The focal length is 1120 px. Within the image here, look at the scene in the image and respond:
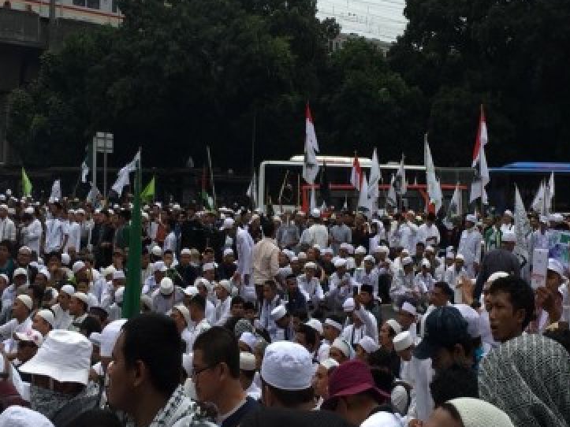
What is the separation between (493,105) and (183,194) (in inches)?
436

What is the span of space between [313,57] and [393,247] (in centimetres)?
1961

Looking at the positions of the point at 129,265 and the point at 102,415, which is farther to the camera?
the point at 129,265

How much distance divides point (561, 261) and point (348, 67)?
31765mm

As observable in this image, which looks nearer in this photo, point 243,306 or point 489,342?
point 489,342

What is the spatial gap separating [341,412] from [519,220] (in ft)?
32.2

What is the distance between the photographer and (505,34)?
39.0 metres

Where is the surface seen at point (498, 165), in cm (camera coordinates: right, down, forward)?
(736, -165, 3846)

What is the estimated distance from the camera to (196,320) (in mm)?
12257

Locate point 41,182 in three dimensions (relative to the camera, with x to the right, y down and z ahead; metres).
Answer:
(-8.80, -1.12, 41.04)

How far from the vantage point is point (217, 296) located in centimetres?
1422

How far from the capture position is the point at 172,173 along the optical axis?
39.2m

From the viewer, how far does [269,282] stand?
14629 millimetres

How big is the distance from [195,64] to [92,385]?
31.6 meters

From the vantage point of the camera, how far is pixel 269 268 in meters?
16.2

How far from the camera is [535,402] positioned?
2.88 m

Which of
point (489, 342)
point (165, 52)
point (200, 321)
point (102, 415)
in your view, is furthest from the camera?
point (165, 52)

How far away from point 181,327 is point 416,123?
28.8 metres

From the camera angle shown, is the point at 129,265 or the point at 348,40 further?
the point at 348,40

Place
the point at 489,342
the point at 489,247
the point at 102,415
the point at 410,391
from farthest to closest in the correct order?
1. the point at 489,247
2. the point at 489,342
3. the point at 410,391
4. the point at 102,415

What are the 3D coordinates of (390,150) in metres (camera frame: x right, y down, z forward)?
(3.74, -2.22, 39.69)

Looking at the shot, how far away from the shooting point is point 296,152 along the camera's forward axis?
130ft

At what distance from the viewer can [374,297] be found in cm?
1587
